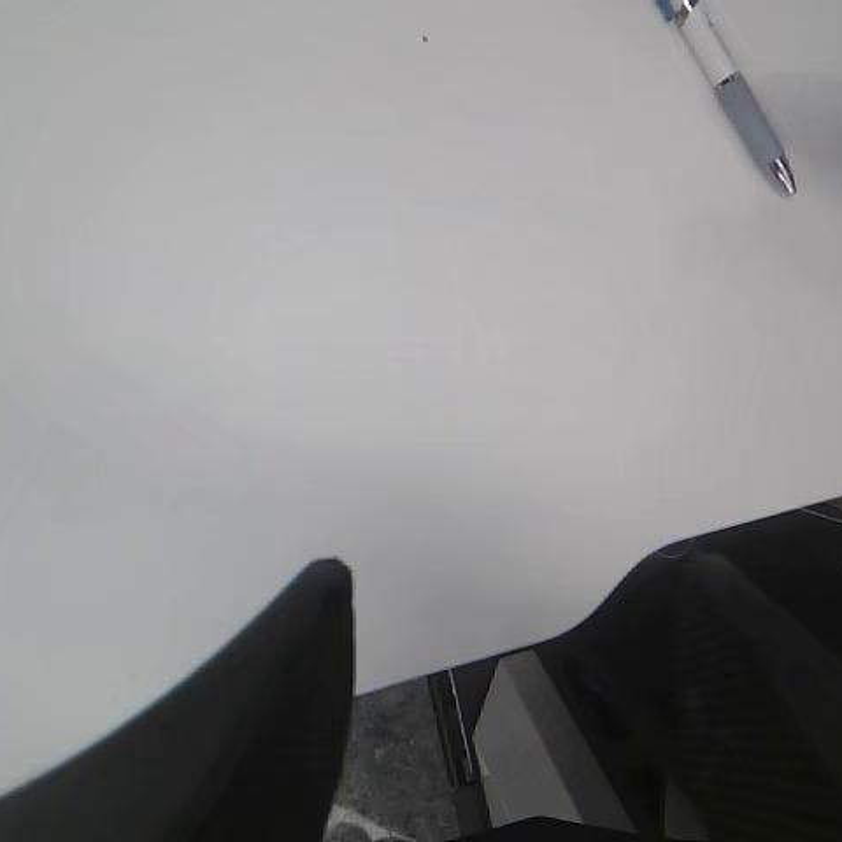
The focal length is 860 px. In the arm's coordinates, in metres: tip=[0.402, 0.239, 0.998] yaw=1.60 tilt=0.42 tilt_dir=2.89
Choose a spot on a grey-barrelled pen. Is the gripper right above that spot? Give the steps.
Grey-barrelled pen: pixel (716, 65)
Going straight down, the gripper lands at: (439, 489)
Error right in the image ≈ 0.113 m
Error up in the image ≈ 0.178 m
Image right, in the arm's axes = (cos(yaw), sin(yaw)) = (cos(1.60), sin(1.60)) = (-0.029, 1.000)
Image up, in the arm's axes = (-sin(yaw), cos(yaw)) = (-1.000, -0.029)
Move = error right * image right + error up * image up = 0.113 * (-0.029, 1.000) + 0.178 * (-1.000, -0.029) = (-0.181, 0.108) m
Goal = tip + move = (0.402, 0.239) + (-0.181, 0.108) = (0.221, 0.347) m
Distance to move = sqrt((-0.181)^2 + 0.108^2) = 0.211 m
Lined up (within 0.02 m)? 0.211 >= 0.02, so no
